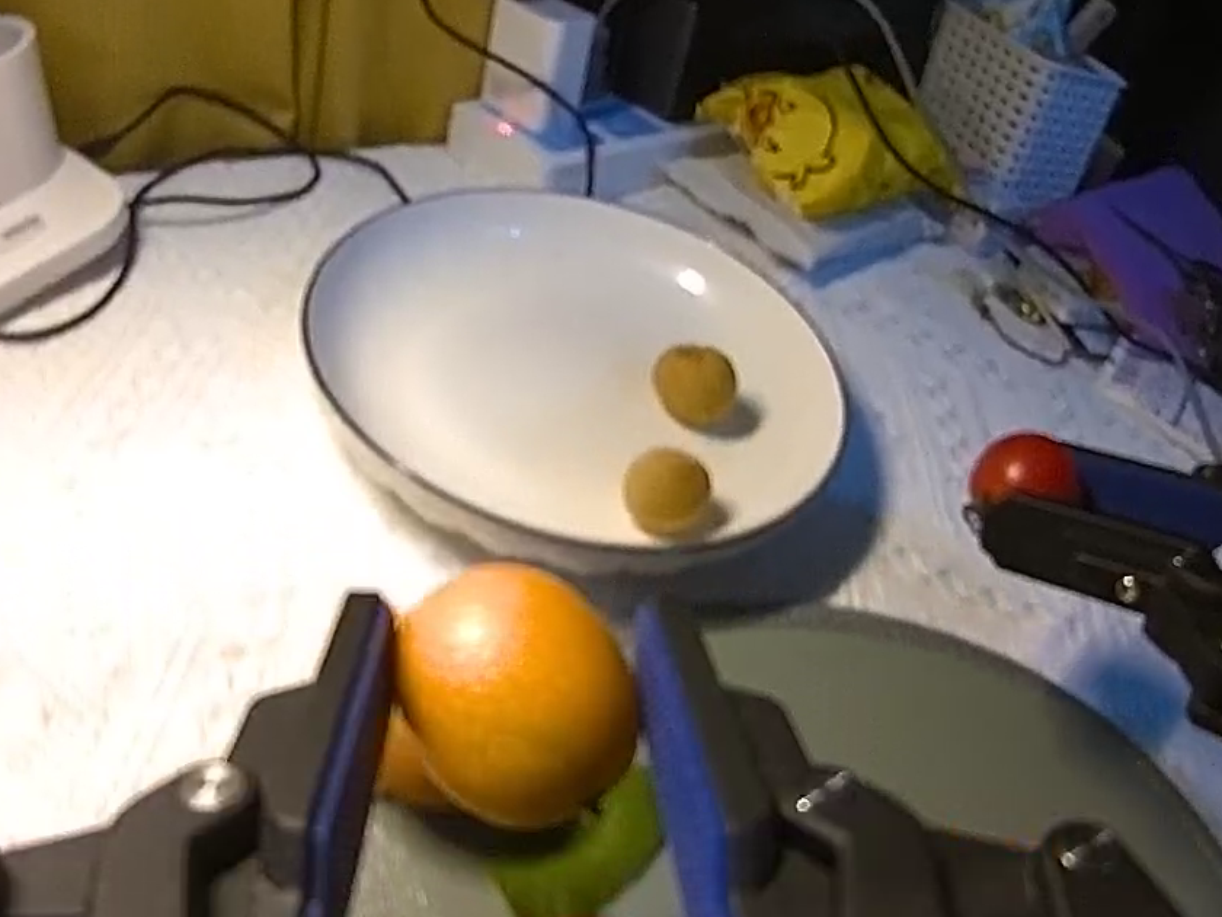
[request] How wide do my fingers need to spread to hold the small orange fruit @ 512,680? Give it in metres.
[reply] 0.030 meters
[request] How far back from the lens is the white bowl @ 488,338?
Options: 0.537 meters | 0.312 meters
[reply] 0.312 meters
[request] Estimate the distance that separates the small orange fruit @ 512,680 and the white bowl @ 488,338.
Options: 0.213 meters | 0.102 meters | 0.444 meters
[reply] 0.213 meters
